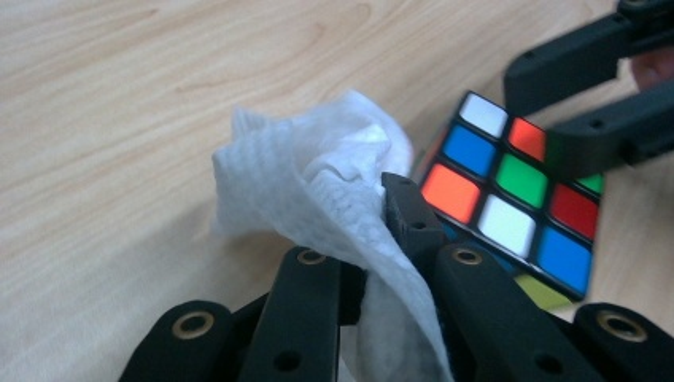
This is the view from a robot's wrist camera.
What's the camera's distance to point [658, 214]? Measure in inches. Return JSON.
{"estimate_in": 7.4}
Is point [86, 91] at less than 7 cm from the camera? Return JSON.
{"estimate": false}
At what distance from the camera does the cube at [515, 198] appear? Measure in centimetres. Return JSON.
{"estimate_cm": 10.3}
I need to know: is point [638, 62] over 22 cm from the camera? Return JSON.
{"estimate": false}
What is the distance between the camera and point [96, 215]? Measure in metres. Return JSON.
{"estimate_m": 0.132}
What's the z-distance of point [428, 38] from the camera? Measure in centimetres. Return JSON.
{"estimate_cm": 22.4}
